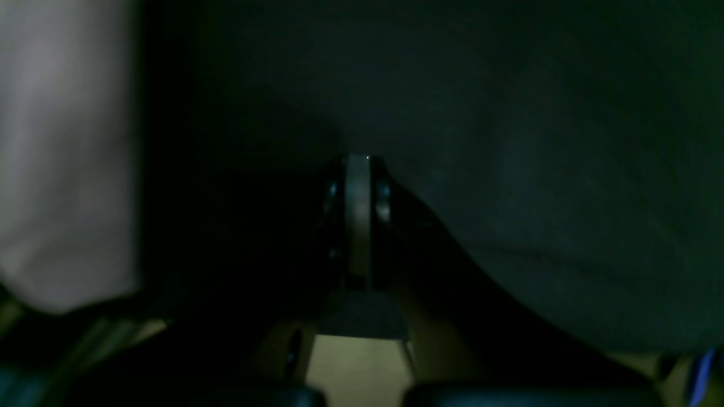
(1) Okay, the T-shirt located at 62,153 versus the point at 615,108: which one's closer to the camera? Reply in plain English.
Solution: The T-shirt located at 62,153 and the point at 615,108 differ in depth, and the closer of them is the T-shirt located at 62,153.
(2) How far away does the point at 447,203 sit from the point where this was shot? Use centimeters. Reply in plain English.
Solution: The range from the camera to the point at 447,203 is 13.6 centimeters.
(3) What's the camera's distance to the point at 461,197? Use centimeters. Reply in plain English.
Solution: The point at 461,197 is at a depth of 13.7 centimeters.
